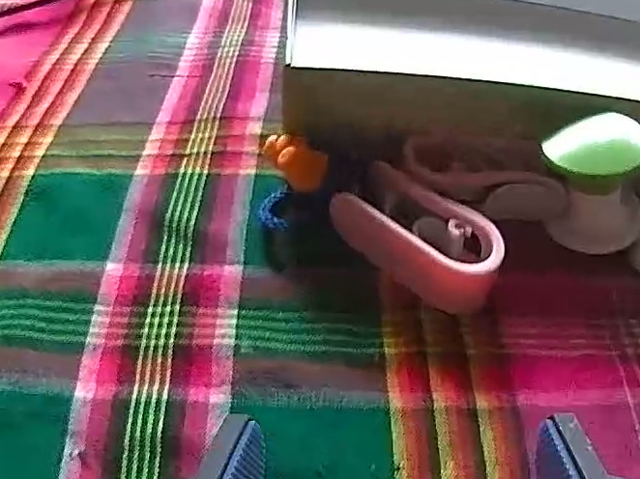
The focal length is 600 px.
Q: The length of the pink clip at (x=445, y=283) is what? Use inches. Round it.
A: 2 in.
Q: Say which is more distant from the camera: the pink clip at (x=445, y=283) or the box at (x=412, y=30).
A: The box.
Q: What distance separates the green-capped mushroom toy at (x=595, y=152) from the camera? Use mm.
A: 156 mm.
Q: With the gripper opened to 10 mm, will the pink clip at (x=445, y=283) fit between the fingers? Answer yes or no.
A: No.
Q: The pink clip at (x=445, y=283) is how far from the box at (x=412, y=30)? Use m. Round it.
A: 0.15 m.
